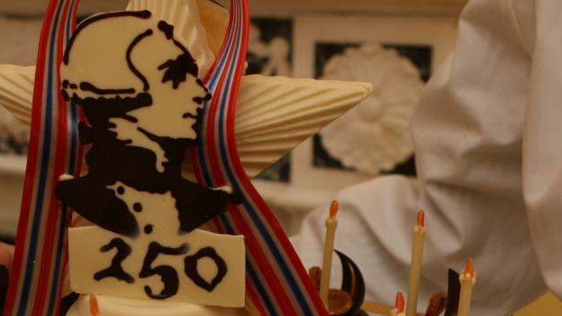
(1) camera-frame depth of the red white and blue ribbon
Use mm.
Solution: About 602 mm
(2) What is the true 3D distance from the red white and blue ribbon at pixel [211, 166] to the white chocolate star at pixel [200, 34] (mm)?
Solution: About 72 mm
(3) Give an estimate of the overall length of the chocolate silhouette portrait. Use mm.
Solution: About 103 mm
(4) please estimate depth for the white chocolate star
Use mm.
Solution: About 629 mm
